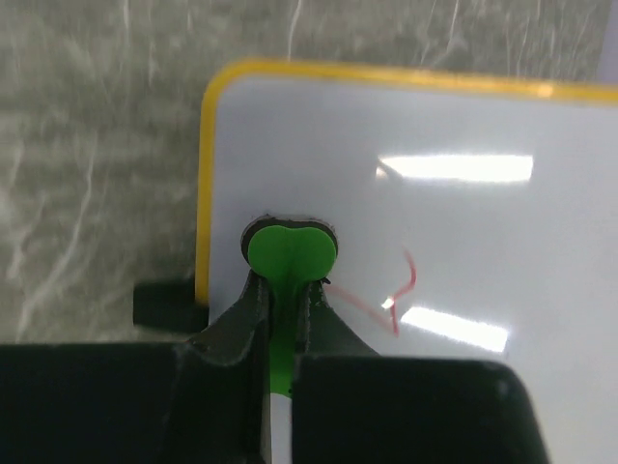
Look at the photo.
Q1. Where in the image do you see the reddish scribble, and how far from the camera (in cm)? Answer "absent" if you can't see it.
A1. (412,275), 15.2 centimetres

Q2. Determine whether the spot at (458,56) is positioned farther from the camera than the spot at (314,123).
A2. Yep

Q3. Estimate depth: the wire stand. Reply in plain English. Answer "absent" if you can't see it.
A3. absent

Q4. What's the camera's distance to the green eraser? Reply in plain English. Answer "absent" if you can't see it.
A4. I'd estimate 12.5 centimetres.

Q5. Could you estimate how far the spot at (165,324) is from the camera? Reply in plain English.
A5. Around 16.2 centimetres.

